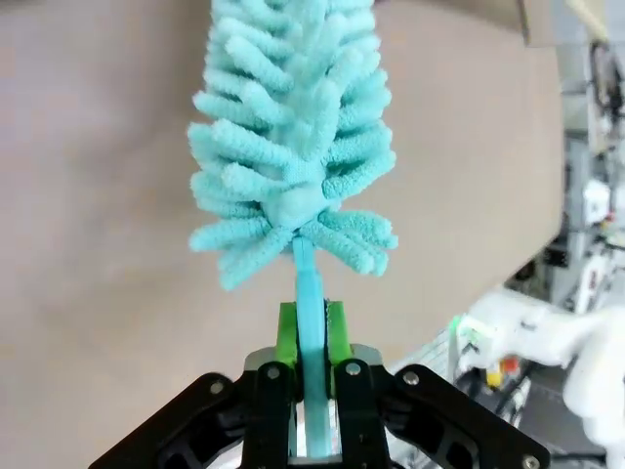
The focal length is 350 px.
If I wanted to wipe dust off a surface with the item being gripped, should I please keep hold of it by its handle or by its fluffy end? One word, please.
Handle

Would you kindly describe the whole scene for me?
A black gripper with green finger pads is holding a fluffy teal duster by its handle. Behind it is a plain beige surface, and on the right there is a cluttered area with white equipment and cables.

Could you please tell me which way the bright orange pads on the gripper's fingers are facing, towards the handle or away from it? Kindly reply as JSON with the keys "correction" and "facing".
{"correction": "The pads on the gripper's fingers are green, not orange.", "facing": "towards the handle"}

Would you say the teal fluffy duster at (293,146) lies more than 6 cm from where the camera is?
Yes.

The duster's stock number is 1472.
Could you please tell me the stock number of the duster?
It is 1472.

Please tell me the depth of pixel (219,324) as seen from the camera.
Relative to the camera, pixel (219,324) sits at a depth of 27.2 cm.

What's the distance from my viewpoint to pixel (267,334)?
The photo places pixel (267,334) at a depth of 30.0 cm.

